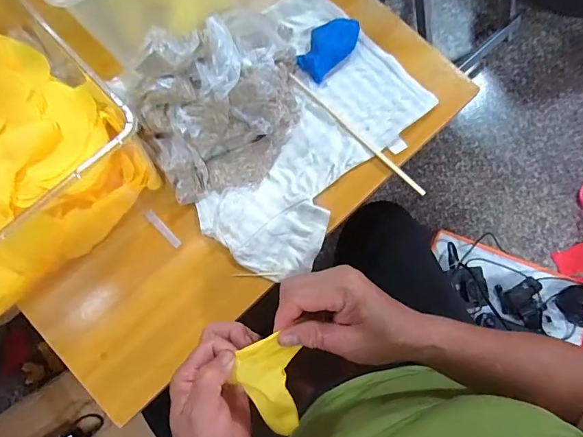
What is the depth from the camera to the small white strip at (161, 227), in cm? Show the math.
Edge pixels: (145, 211), (180, 246)
Actual size across the view: about 5.9 cm
Apparent size = sqrt((180 - 145)^2 + (246 - 211)^2) = 49 px
Focal length: about 390 px
Depth = focal length * actual size / apparent size = 390 * 5.9 / 49 = 47.0 cm
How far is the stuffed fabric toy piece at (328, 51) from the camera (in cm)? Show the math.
Edge pixels: (302, 71), (354, 19)
Actual size across the view: about 9.3 cm
Apparent size = sqrt((354 - 302)^2 + (71 - 19)^2) = 74 px
Depth = focal length * actual size / apparent size = 390 * 9.3 / 74 = 49.0 cm
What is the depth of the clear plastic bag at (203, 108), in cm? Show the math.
Edge pixels: (208, 18), (260, 182)
Actual size across the view: about 19.4 cm
Apparent size = sqrt((260 - 208)^2 + (182 - 18)^2) = 172 px
Depth = focal length * actual size / apparent size = 390 * 19.4 / 172 = 44.0 cm
